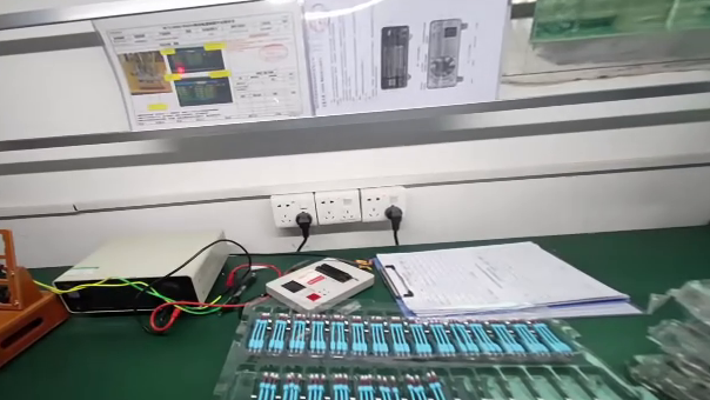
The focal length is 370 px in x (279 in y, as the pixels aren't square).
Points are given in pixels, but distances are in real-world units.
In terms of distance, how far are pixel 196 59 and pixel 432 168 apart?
0.51 metres

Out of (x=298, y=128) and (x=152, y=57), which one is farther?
(x=298, y=128)

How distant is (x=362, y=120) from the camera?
70.9cm

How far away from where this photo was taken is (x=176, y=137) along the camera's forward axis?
2.136 feet

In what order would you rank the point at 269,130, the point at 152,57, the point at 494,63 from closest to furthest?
the point at 152,57 → the point at 494,63 → the point at 269,130

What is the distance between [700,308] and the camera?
35.4cm

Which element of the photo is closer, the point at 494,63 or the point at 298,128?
the point at 494,63

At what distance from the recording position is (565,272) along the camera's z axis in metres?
0.65

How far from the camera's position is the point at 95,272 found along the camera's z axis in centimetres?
50.3

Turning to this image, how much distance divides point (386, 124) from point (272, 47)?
0.883 feet

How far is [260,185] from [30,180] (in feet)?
1.94

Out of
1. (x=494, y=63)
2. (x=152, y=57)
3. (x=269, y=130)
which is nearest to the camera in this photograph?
(x=152, y=57)

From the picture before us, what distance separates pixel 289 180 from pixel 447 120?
336mm

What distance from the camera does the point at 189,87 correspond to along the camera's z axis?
1.880 feet

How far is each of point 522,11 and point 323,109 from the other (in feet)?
1.40

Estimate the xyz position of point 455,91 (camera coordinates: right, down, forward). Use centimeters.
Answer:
(14.9, -21.8, 63.3)

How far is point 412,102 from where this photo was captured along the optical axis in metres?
0.63

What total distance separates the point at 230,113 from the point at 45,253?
86.8 cm

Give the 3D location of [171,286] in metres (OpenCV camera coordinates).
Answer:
(-0.267, 0.166, 0.488)

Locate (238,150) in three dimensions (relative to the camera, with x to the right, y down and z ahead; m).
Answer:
(-0.238, -0.132, 0.737)

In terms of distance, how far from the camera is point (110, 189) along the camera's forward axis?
2.468 feet

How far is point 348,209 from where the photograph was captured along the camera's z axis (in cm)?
74.5
